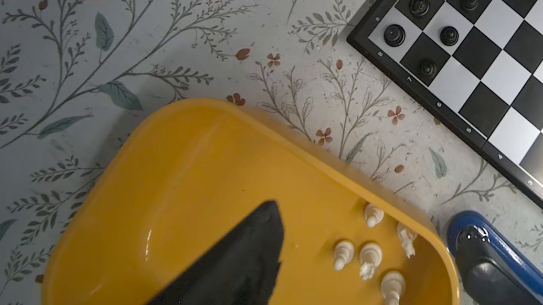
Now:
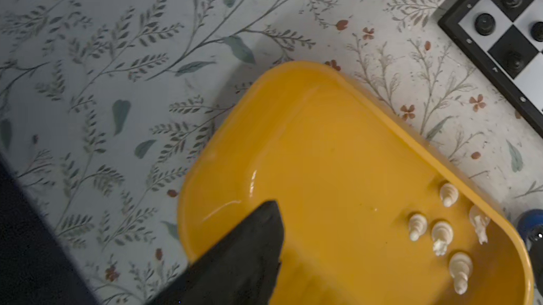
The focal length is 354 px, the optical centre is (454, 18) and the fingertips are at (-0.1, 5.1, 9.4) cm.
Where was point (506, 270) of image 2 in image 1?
[437, 280]
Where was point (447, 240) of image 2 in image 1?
[375, 261]
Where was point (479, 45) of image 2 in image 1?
[391, 57]
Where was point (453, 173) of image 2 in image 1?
[374, 194]
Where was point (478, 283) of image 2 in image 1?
[412, 299]
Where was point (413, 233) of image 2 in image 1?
[338, 262]
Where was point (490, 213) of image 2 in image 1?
[415, 227]
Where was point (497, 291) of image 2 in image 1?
[430, 303]
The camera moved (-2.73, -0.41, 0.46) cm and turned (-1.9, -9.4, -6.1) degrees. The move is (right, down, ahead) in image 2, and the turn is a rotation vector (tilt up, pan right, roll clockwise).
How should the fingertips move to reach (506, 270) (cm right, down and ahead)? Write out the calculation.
Match in image 1: (437, 280)
Lens distortion: small
Corrected for the turn = (437, 280) rotated by (1.9, 9.4, 6.1) degrees = (468, 262)
Disparity in x = 468 - 506 = -38 px
Pixels from centre = 468 - 454 = 14 px
Depth = (focal length × move right - pixels from centre × move ahead) / disparity = (354 × (-2.73) - 14 × 0.46) / (-38) = (-966.42 - 6.44) / (-38) = -972.86 / (-38) = 25.6 cm
Right of the camera ≈ 3.7 cm
Down from the camera ≈ 17.1 cm
From the fingertips = (right, down, depth) - fingertips = (3.7, 17.1, 25.6) - (-0.1, 5.1, 9.4) = (3.8, 12.0, 16.2) cm
If I closed now, would that point be between the fingertips? no
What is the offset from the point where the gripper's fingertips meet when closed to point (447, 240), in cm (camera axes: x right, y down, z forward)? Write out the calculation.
Match in image 1: (375, 261)
Lens distortion: small
Corrected for the turn = (375, 261) rotated by (1.9, 9.4, 6.1) degrees = (412, 232)
Disparity in x = 412 - 447 = -35 px
Pixels from centre = 412 - 454 = -42 px
Depth = (focal length × move right - pixels from centre × move ahead) / disparity = (354 × (-2.73) - (-42) × 0.46) / (-35) = (-966.42 - (-19.32)) / (-35) = -947.1 / (-35) = 27.1 cm
Right of the camera ≈ -0.6 cm
Down from the camera ≈ 15.9 cm
From the fingertips = (right, down, depth) - fingertips = (-0.6, 15.9, 27.1) - (-0.1, 5.1, 9.4) = (-0.5, 10.8, 17.7) cm
If I closed now, would that point be between the fingertips? no
